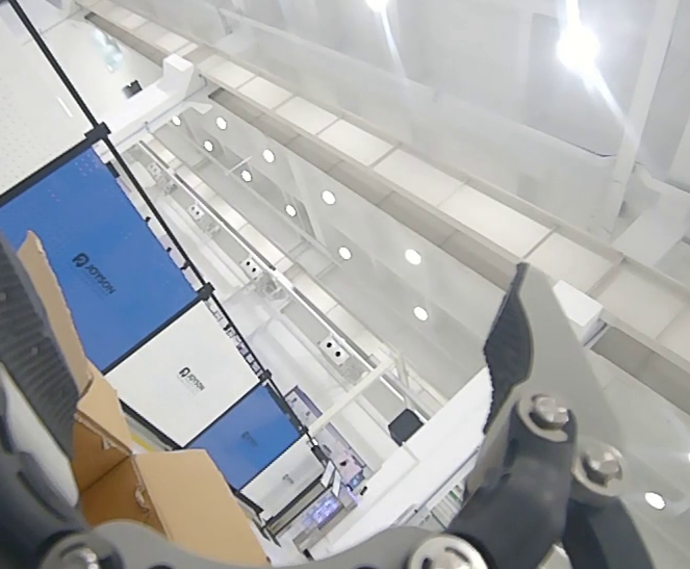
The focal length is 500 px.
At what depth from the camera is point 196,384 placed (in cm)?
415.0

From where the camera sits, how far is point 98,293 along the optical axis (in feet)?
9.74

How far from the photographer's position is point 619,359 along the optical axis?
7.80 m

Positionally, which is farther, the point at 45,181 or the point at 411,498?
the point at 411,498

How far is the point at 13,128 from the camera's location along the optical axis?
6.837ft

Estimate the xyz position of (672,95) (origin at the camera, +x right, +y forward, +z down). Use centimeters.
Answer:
(339.7, 542.4, -196.8)

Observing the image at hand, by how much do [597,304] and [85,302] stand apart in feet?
21.35

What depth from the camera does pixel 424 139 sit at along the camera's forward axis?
796.2 centimetres

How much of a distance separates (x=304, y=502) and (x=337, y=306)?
351.6 centimetres

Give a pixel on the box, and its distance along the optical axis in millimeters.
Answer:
[171, 493], 628 millimeters

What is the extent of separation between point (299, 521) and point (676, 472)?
500.4cm

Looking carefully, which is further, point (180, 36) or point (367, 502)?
point (180, 36)

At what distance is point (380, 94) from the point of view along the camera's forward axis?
7.78 meters

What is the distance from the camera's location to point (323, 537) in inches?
295.17

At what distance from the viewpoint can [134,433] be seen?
382.4 centimetres

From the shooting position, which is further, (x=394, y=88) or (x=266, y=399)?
(x=394, y=88)

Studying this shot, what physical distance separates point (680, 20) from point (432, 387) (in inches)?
237.57

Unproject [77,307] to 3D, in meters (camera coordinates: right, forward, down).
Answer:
(-1.668, 2.927, 0.158)
